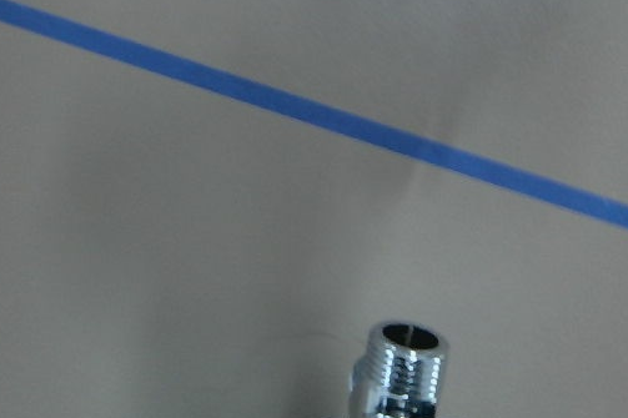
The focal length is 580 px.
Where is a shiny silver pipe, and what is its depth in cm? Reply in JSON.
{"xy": [397, 377], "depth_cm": 14.2}
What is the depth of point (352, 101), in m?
0.234
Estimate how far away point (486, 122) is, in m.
0.235
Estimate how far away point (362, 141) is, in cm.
23.6
